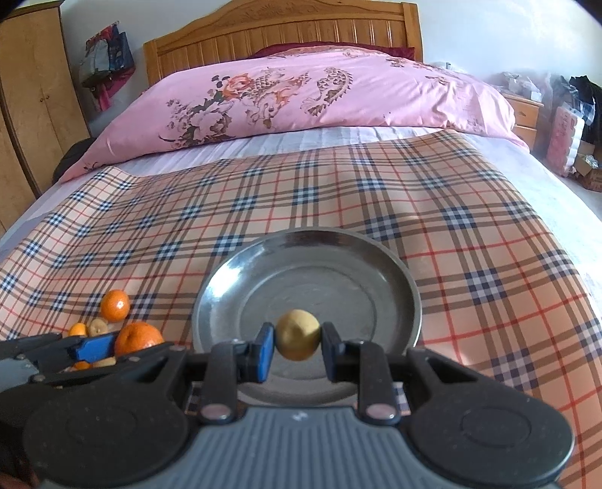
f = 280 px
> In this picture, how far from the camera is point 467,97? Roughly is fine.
70 cm
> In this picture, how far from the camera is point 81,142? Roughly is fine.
152 cm
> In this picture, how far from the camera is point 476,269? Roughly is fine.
26 cm
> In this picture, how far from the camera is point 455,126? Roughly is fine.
69 cm
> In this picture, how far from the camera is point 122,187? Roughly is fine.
62 cm
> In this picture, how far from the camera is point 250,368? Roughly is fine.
9 cm
